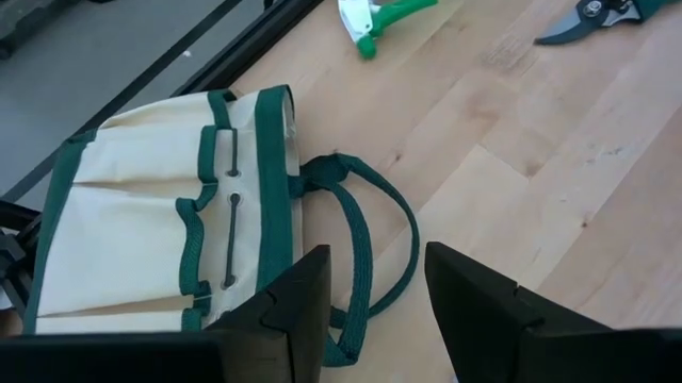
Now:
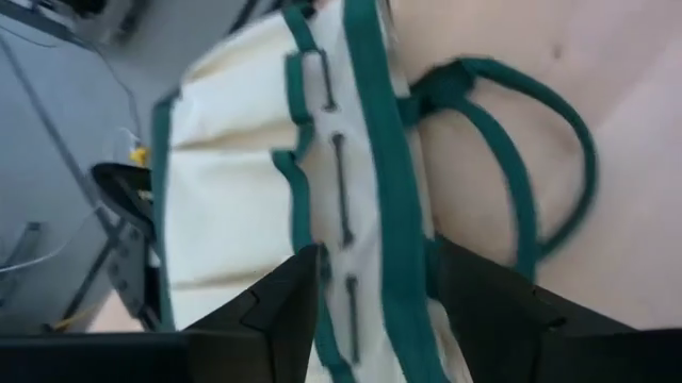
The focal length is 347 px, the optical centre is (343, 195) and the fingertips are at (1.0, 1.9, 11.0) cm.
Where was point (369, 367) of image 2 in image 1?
out of view
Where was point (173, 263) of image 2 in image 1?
[45, 290]
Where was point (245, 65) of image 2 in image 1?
[166, 126]
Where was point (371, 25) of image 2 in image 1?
[277, 119]
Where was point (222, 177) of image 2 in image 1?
[123, 214]
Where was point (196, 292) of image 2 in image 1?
[69, 318]
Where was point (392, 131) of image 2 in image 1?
[280, 199]
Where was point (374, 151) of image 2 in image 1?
[263, 213]
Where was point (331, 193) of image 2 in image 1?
[222, 241]
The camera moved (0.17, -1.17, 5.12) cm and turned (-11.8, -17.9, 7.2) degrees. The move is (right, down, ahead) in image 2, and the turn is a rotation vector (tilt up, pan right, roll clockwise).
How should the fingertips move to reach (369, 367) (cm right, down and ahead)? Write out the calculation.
Match in image 1: out of view, so can't triangulate
Estimated depth ≈ 14.2 cm
Right of the camera = (x - centre x) × depth / focal length = (369 - 343) × 14.2 / 347 = 1.1 cm
Down from the camera = (y - centre y) × depth / focal length = (367 - 195) × 14.2 / 347 = 7.0 cm
Offset = (right, down, depth) - fingertips = (1.1, 7.0, 14.2) - (1.0, 1.9, 11.0) = (0.1, 5.1, 3.2) cm
Between the fingers? no
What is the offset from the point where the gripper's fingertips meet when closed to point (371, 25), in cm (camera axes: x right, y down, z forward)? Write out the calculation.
Match in image 1: (277, 119)
Lens distortion: small, but the parallax is too slight for a reliable depth
Estimated depth ≈ 17.4 cm
Right of the camera = (x - centre x) × depth / focal length = (371 - 343) × 17.4 / 347 = 1.4 cm
Down from the camera = (y - centre y) × depth / focal length = (25 - 195) × 17.4 / 347 = -8.5 cm
Offset = (right, down, depth) - fingertips = (1.4, -8.5, 17.4) - (1.0, 1.9, 11.0) = (0.4, -10.4, 6.4) cm
Between the fingers? no
